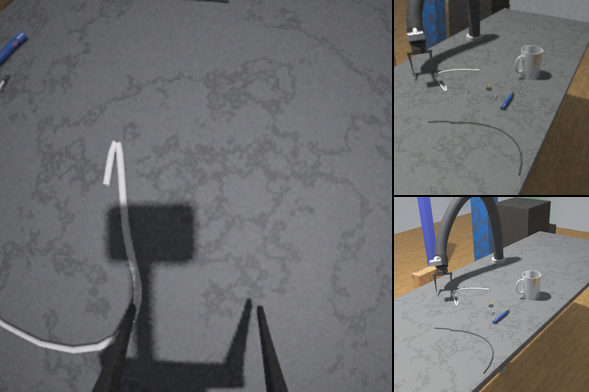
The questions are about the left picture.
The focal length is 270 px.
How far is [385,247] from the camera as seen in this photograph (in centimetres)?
15.6

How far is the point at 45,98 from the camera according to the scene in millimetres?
215

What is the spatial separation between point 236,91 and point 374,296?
18.4 centimetres

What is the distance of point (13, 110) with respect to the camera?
0.716ft

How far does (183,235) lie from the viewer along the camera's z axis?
0.173 meters

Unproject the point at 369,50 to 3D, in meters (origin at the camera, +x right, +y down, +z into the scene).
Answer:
(0.168, -0.146, 0.195)

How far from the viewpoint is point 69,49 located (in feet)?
0.747

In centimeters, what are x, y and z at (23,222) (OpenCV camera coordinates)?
(-14.4, 2.0, 18.9)

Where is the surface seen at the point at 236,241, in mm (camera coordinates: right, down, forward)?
(27, 30, 169)

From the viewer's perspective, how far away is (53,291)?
6.82 inches

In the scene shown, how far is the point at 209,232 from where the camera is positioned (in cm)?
17.2

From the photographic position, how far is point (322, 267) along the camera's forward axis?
159 mm

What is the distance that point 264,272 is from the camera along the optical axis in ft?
0.534
